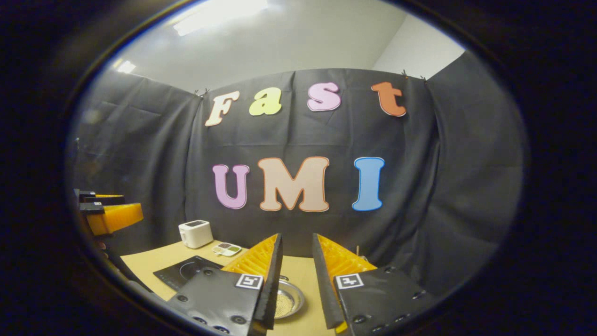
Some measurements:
Which is the far one, the surface at (345, 184) or the surface at (289, 64)?
(A) the surface at (289, 64)
(B) the surface at (345, 184)
Answer: (A)
Check whether the surface at (365, 65) lies at a greater depth than the surface at (203, 113).
(A) No
(B) Yes
Answer: (B)
does the surface at (319, 181) exceed 50 centimetres in distance from the camera
(A) No
(B) Yes
Answer: (B)
